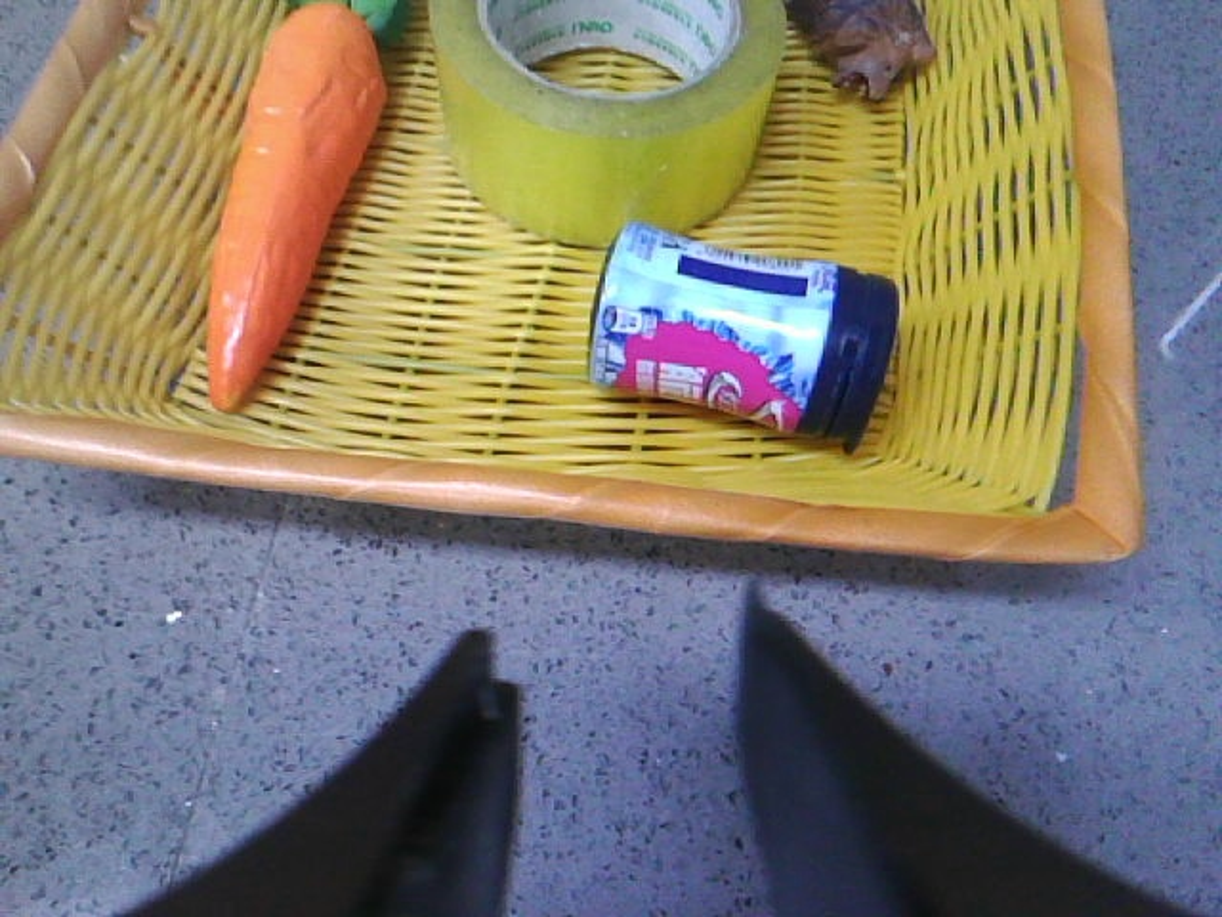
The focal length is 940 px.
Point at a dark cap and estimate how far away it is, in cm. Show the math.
Pixel: (852, 358)
Opposite edges: (831, 439), (875, 277)
Apparent span = sqrt((875 - 831)^2 + (439 - 277)^2) = 168 px
Physical span ≈ 4.4 cm
Depth = focal length * physical span / apparent span = 940 * 4.4 / 168 = 24.6 cm
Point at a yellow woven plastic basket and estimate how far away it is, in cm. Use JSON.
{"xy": [993, 287], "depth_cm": 26.9}
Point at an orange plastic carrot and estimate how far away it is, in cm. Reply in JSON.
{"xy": [291, 182], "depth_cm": 28.7}
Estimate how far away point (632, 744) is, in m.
0.249
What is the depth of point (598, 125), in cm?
27.2
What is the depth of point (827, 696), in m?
0.101
